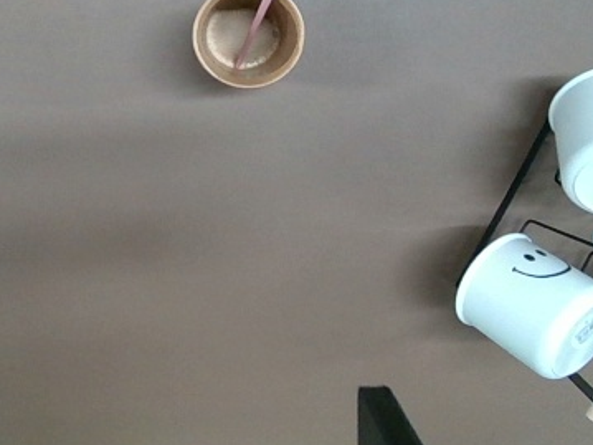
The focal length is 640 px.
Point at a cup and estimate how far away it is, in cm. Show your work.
Pixel: (526, 298)
Opposite edges: (505, 349), (565, 262)
Apparent span = √((565 − 505)² + (349 − 262)²) = 106 px
True span ≈ 8.4 cm
Distance = focal length × true span / apparent span = 640 × 8.4 / 106 = 50.7 cm
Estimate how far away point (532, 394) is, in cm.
67.3
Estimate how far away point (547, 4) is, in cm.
58.7
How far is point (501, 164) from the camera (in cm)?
62.0
